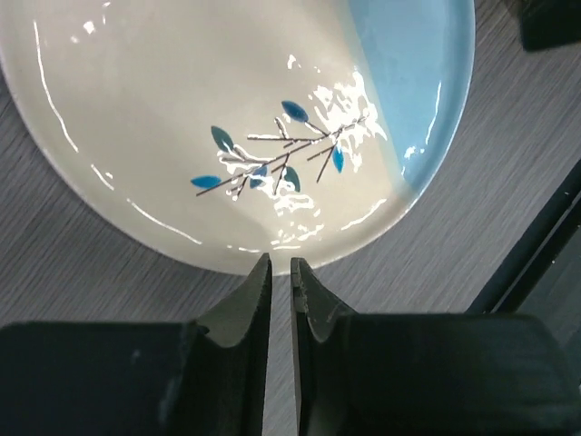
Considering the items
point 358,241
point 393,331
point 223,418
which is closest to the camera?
point 393,331

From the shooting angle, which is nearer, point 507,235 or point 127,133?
point 127,133

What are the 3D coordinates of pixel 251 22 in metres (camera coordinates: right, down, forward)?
(-0.017, -0.086, 0.154)

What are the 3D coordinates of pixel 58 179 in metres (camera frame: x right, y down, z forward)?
(-0.100, -0.017, 0.152)

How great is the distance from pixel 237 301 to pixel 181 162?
84mm

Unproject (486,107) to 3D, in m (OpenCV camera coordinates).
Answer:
(0.115, -0.066, 0.209)

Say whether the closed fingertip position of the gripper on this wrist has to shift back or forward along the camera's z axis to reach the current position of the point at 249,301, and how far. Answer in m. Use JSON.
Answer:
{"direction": "back", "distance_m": 0.053}

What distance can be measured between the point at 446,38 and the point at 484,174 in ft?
0.280

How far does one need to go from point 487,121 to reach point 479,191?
4.2 centimetres

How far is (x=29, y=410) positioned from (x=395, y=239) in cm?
19.8

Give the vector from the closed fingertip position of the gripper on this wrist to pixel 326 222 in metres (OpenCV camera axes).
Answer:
(0.021, -0.017, 0.034)

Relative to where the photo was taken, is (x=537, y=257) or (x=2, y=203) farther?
(x=537, y=257)

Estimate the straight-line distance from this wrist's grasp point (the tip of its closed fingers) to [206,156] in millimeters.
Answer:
59

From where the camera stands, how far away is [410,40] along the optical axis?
176 millimetres

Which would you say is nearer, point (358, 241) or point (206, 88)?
point (206, 88)

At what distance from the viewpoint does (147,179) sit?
0.154 metres

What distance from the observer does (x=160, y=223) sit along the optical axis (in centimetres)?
15.8

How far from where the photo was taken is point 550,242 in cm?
25.5

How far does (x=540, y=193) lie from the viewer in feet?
0.776

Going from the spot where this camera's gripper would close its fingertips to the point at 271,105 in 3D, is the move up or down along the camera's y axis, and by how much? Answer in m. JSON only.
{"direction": "up", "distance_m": 0.071}

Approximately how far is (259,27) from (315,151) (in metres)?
0.060

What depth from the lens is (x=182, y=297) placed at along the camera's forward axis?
0.178m

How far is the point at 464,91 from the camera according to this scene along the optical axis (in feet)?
0.606

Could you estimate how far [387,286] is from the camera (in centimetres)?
21.4

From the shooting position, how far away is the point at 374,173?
0.186 m

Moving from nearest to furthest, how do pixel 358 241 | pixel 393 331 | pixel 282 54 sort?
pixel 393 331 → pixel 282 54 → pixel 358 241

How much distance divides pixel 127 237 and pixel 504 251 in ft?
0.759
